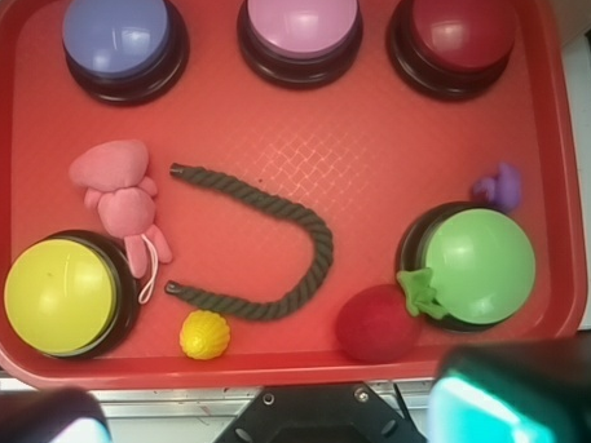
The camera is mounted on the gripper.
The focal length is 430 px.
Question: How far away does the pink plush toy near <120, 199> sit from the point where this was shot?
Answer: I'd say 266 millimeters.

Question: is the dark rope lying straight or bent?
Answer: it's bent into a u shape lying on its side.

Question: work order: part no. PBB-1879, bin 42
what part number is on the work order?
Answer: the part number is PBB-1879.

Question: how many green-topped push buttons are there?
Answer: there's one green-topped push button.

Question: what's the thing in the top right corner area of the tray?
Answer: it's a red push button with a black base.

